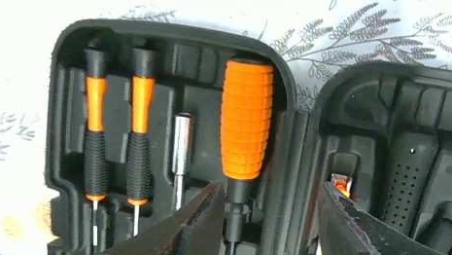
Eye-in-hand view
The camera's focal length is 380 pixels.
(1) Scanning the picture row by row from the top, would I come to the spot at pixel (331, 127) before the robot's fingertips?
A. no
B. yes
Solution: B
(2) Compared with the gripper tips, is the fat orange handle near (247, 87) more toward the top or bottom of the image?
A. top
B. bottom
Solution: A
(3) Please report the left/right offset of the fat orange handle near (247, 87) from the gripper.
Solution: Left: 1.1 centimeters
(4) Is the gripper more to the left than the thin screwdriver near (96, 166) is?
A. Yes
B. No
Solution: B
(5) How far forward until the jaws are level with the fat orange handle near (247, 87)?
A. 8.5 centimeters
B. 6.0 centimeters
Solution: B
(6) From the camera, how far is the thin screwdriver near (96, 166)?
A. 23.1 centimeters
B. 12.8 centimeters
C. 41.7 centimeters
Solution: A
